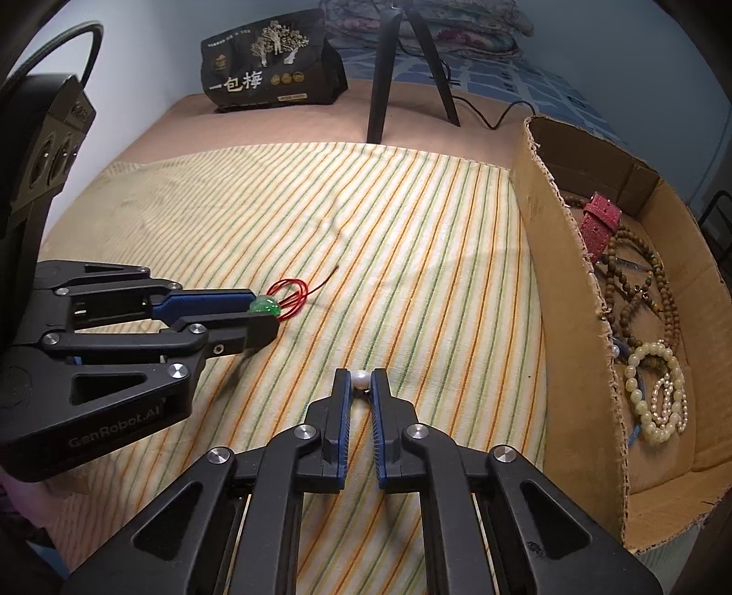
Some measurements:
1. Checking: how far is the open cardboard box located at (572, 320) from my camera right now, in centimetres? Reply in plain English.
It's about 9.0 cm away.
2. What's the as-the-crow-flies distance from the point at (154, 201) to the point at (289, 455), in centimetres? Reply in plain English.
I get 29.7 cm.
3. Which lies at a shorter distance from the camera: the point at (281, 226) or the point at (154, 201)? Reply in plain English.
The point at (281, 226) sits closer.
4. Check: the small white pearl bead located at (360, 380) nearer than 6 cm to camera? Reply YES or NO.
NO
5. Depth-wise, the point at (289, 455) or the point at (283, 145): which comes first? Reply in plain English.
The point at (289, 455) is nearer.
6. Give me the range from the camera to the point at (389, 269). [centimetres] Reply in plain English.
15.6 cm.
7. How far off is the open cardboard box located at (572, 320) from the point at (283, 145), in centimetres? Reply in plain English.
Looks like 27.9 cm.
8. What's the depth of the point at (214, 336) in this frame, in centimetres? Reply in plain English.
Estimated at 10.7 cm.
